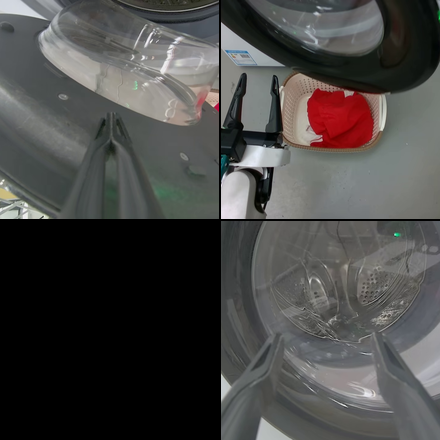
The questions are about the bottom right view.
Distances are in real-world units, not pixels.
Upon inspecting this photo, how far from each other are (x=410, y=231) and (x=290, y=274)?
0.20 m

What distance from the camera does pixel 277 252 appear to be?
0.33 meters

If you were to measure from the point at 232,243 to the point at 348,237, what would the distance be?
0.17 m

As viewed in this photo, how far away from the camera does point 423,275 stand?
373mm

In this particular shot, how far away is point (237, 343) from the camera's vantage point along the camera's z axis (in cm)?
33.9

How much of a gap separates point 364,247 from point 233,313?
22.5 cm

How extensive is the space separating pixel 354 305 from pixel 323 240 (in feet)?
0.41

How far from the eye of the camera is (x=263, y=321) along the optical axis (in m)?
0.37

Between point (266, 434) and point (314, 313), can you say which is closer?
point (314, 313)

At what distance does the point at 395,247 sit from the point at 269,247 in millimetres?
194

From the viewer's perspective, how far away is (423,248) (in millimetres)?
347

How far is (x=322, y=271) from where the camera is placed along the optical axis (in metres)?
0.37

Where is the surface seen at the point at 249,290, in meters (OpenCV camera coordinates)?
(-0.121, -0.060, 0.333)

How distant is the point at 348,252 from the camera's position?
1.158 feet

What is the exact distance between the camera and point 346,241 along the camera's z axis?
34.3cm

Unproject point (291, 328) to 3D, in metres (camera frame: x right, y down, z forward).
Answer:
(-0.069, -0.004, 0.394)

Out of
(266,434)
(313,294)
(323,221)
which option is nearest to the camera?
(323,221)

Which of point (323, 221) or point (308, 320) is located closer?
point (323, 221)

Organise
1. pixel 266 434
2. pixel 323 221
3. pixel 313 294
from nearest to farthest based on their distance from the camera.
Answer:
pixel 323 221 → pixel 313 294 → pixel 266 434

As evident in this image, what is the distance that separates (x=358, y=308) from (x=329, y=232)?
0.14 metres

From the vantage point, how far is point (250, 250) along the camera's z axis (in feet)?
1.01

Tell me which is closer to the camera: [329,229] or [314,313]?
[329,229]

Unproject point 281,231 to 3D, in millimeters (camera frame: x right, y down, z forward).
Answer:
(-70, -143, 315)
